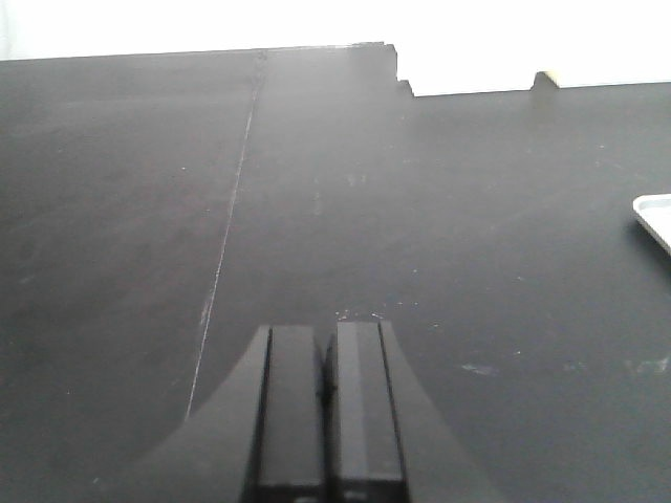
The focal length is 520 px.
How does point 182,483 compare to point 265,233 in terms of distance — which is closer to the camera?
point 182,483

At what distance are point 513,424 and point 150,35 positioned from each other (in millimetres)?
687

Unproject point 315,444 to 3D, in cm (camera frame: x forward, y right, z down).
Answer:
(8.0, -0.1, 3.4)

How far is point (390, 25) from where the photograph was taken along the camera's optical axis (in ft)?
2.419

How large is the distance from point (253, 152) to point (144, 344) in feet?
0.767

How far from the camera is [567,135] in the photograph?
476mm

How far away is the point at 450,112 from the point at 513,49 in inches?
3.64

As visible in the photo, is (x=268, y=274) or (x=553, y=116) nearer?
(x=268, y=274)

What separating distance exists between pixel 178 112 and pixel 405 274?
0.348 metres

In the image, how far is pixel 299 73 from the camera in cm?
64.6

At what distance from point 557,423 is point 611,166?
10.49 inches

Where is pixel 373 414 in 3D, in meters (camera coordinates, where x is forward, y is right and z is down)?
(0.086, 0.008, 0.031)

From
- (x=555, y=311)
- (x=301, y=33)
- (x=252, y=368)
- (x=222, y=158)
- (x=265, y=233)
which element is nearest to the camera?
(x=252, y=368)

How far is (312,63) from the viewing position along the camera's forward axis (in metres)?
0.671

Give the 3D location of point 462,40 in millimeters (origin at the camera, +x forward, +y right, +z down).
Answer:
(532, 143, -192)

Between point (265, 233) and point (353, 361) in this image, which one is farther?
point (265, 233)

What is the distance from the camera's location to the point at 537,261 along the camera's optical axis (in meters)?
0.340

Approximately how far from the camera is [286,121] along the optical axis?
53.7 centimetres

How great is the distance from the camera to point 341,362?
97 millimetres

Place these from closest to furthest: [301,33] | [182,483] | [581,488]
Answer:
[182,483], [581,488], [301,33]

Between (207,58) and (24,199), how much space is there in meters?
0.354

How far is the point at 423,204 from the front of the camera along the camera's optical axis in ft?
1.311

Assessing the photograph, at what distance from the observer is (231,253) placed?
14.27 inches
